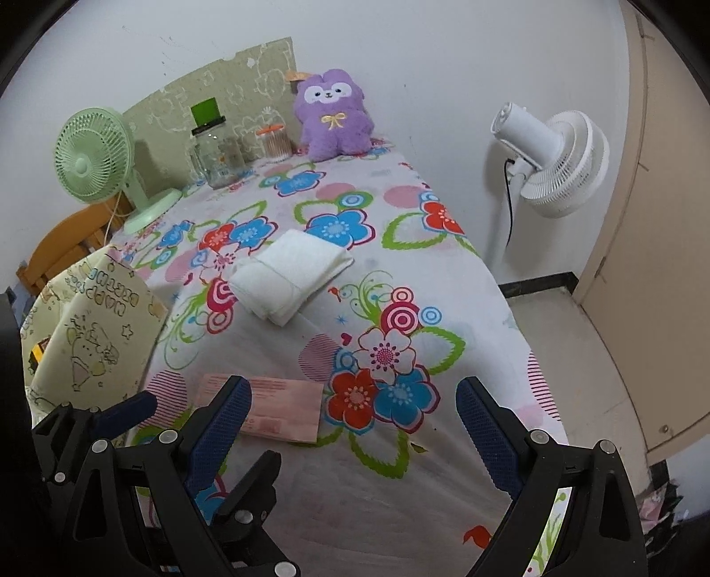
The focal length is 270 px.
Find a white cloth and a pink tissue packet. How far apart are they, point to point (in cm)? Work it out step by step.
White cloth: at (274, 281), depth ≈ 20.3 cm
Pink tissue packet: at (284, 411), depth ≈ 15.0 cm
Gap across the image ≈ 8.3 cm
Depth gap = 20.3 - 15.0 = 5.3 cm
Distance = √(gap across the image² + depth gap²) = √(8.3² + 5.3²) = 9.8 cm
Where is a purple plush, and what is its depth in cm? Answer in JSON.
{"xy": [329, 107], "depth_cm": 40.1}
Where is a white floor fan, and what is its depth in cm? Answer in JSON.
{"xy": [560, 167], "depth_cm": 38.3}
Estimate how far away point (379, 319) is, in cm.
19.4
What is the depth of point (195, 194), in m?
0.495
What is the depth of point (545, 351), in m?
0.878
